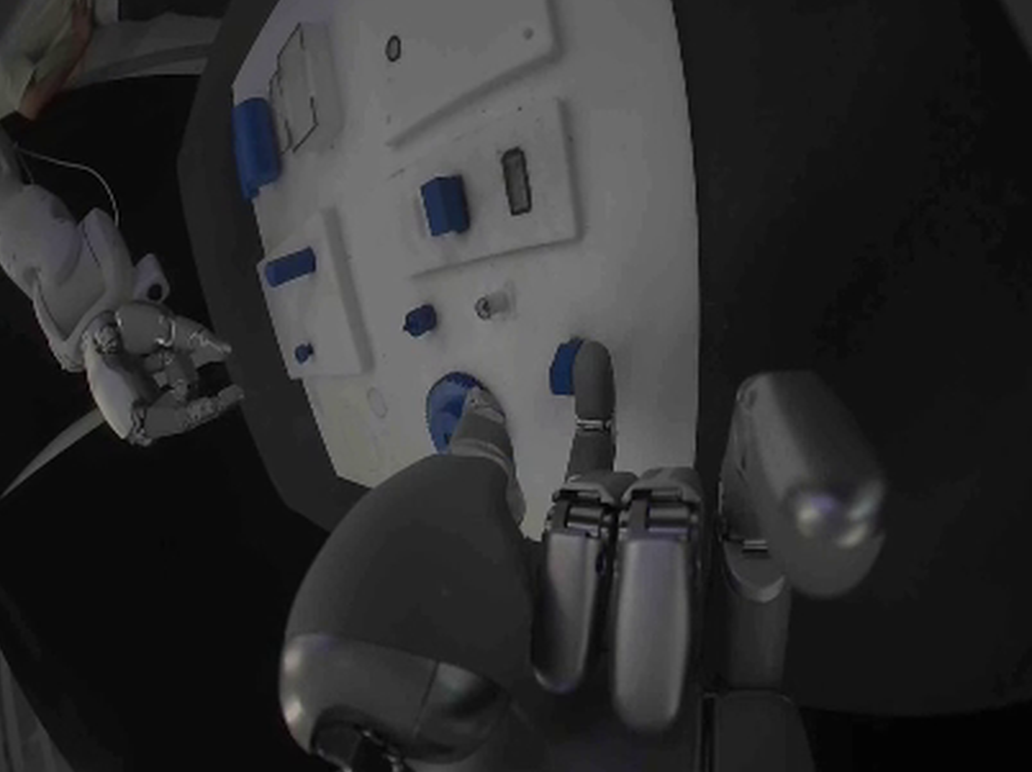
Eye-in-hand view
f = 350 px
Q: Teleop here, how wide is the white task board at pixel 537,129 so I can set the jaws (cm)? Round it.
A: roughly 5 centimetres
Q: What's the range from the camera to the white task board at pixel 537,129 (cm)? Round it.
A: roughly 13 centimetres
